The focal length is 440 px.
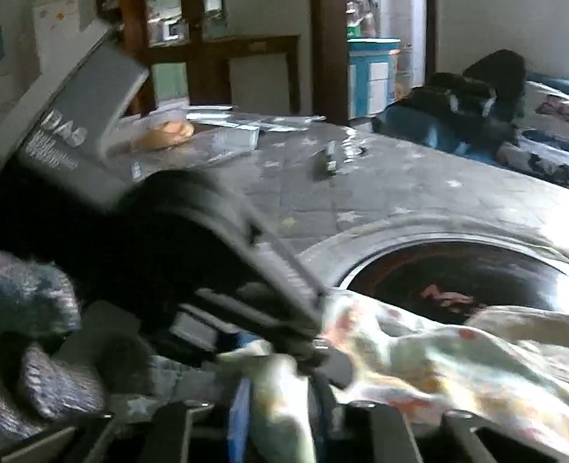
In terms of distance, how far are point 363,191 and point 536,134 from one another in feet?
4.990

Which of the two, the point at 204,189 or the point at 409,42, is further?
the point at 409,42

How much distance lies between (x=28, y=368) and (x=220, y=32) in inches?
136.32

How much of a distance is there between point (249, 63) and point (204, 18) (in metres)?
0.551

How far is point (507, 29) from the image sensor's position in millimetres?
1810

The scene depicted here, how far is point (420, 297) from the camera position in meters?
0.329

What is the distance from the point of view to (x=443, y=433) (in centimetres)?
8.0

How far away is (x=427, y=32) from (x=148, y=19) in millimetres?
3424

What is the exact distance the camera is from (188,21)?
3.209m

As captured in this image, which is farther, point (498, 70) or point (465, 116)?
point (498, 70)

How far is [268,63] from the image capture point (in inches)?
119.36

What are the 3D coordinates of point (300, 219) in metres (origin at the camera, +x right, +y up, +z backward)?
(0.017, 0.013, -0.452)

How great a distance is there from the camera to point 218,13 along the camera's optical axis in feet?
10.440

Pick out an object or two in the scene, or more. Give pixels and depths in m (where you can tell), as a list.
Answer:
- clear plastic box [207,131]
- garment [488,371]: 0.223 m

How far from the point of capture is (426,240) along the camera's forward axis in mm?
409

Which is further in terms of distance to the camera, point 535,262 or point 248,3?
point 248,3

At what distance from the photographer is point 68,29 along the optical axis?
410.5 centimetres

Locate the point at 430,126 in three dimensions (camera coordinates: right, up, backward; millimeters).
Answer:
(505, 372, -1462)
